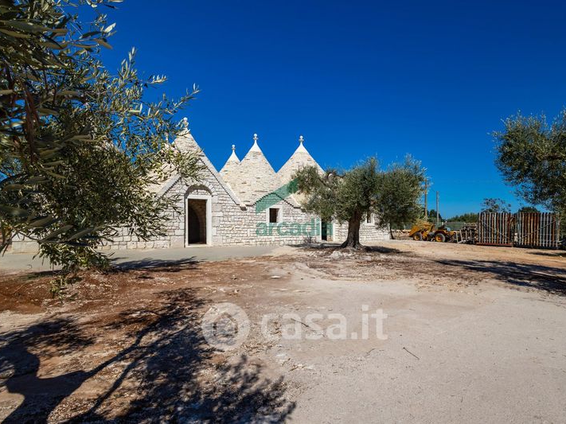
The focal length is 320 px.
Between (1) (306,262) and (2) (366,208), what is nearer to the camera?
(1) (306,262)

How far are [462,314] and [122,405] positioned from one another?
16.9ft

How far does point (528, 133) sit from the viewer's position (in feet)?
29.6

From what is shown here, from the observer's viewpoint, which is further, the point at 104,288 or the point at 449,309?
the point at 104,288

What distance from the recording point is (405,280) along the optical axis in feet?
28.1

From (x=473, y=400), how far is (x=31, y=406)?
3.87m

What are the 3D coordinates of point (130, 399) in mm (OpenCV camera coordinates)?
(-1376, 1697, 2953)

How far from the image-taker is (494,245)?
2401 centimetres

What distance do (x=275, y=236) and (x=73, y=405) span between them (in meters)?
20.0

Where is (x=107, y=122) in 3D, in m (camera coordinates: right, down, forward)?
(-1.98, -1.01, 3.70)

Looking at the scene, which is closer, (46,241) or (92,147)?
(46,241)

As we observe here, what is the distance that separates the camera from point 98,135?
362 cm

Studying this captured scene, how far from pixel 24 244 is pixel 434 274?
55.0ft

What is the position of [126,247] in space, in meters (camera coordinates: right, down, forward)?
(-8.03, 1.81, 16.89)

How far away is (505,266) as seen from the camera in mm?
11936

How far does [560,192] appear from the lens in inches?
339

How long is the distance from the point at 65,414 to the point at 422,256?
15.1 m

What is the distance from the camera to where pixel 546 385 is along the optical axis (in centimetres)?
305

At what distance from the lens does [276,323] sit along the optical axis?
5.04 meters

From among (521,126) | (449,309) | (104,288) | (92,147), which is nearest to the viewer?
(92,147)

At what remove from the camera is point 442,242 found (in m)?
27.2

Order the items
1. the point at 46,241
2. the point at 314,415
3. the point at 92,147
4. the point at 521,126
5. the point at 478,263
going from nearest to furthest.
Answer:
the point at 46,241 → the point at 314,415 → the point at 92,147 → the point at 521,126 → the point at 478,263

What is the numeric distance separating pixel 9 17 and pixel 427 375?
435cm
